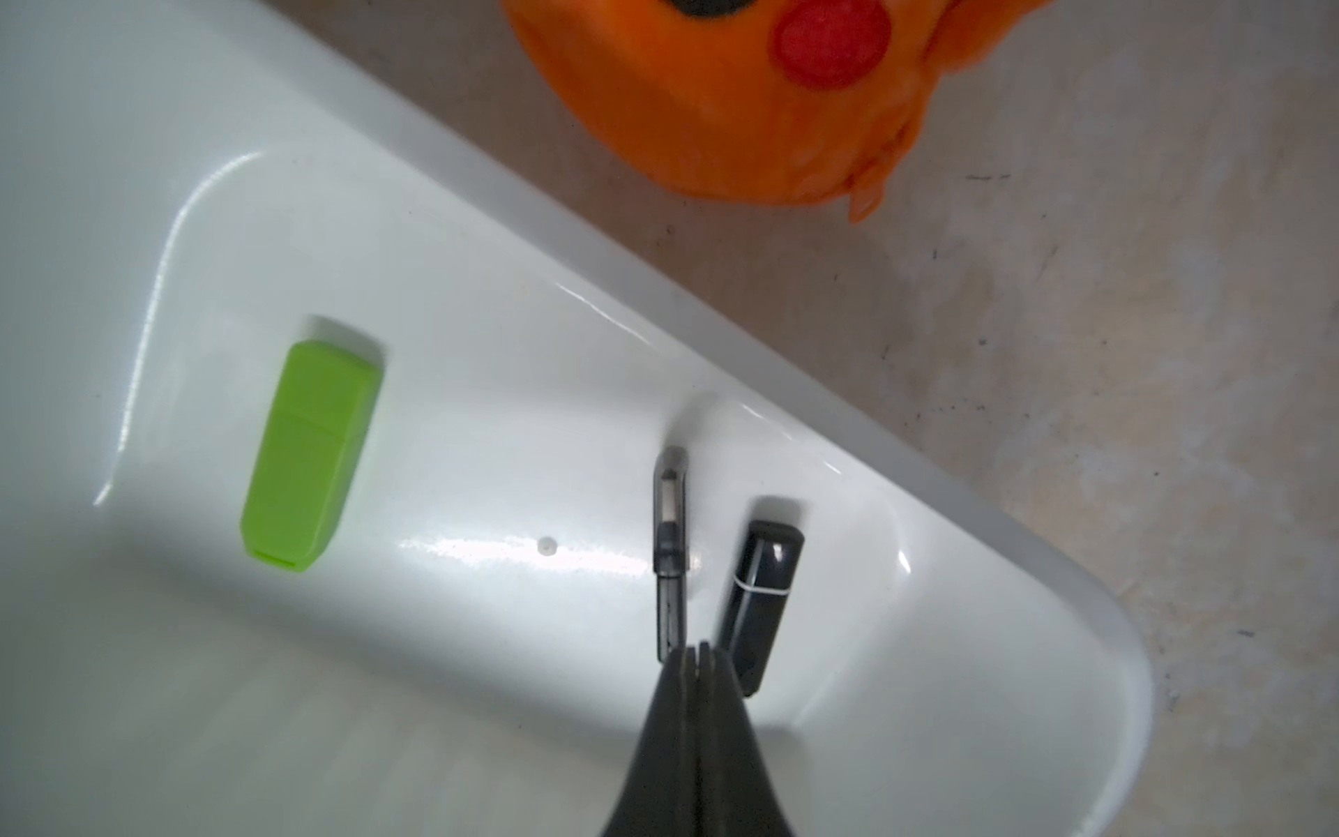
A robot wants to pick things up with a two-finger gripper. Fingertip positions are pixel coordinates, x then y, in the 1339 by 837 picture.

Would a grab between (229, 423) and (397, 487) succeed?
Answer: Yes

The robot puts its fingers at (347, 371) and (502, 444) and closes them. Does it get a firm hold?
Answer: No

